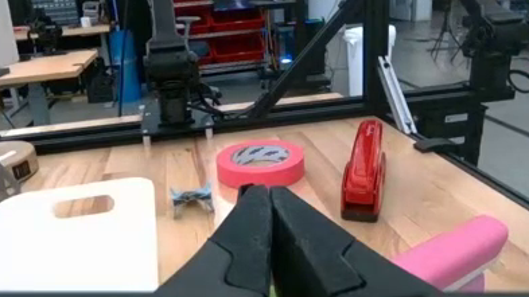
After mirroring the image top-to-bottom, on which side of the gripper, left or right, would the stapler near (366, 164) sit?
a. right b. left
a. right
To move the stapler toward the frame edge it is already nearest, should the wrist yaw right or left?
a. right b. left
b. left
